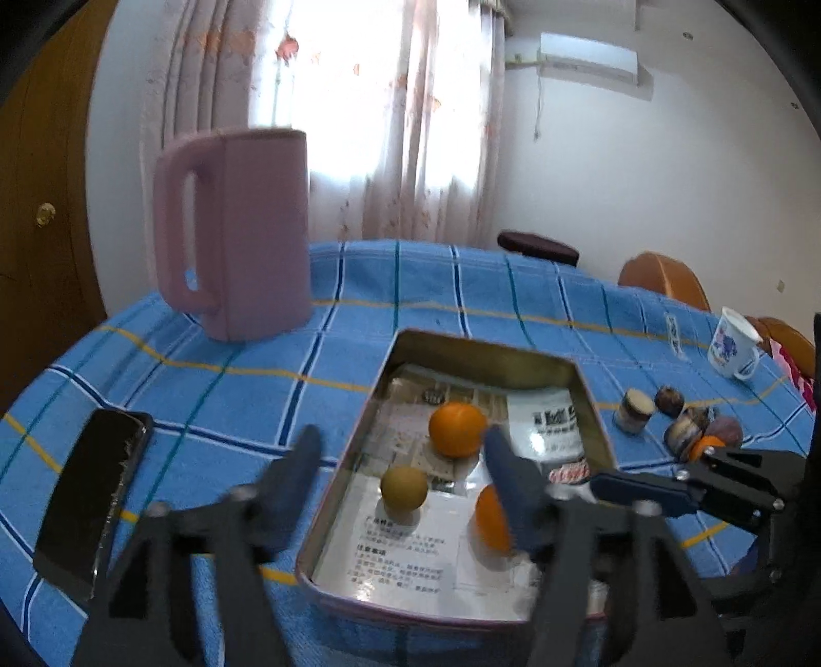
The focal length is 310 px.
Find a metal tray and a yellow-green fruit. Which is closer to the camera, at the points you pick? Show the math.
Metal tray: at (483, 345), depth ≈ 23.9 cm
Yellow-green fruit: at (404, 488), depth ≈ 14.4 cm
Compare the depths: 14.4 < 23.9
Answer: yellow-green fruit
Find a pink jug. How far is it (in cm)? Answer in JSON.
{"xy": [241, 231], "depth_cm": 24.4}
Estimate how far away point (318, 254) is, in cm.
41.3
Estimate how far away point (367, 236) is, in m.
1.363
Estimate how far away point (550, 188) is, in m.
2.054
